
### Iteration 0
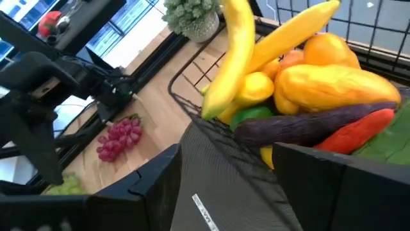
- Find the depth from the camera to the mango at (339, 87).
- 20.3 cm or so.

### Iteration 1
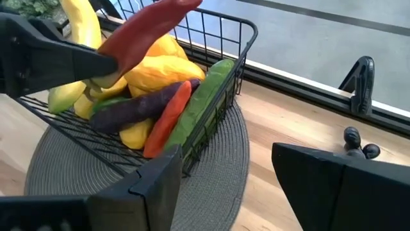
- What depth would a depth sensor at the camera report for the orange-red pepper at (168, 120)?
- Approximately 26.4 cm.
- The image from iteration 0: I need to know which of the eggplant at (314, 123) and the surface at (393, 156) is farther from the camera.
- The eggplant at (314, 123), by depth.
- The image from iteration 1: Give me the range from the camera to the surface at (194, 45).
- Maybe 40.4 cm.
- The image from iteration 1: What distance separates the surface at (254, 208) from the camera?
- The camera is 27.5 cm from the surface at (254, 208).
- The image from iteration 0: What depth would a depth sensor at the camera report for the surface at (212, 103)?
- It's about 26.8 cm away.
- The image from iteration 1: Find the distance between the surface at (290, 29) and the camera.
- 152.2 cm from the camera.
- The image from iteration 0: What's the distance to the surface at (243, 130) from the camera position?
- That's 26.2 cm.
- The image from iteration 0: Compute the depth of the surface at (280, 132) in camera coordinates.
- 23.5 cm, roughly.
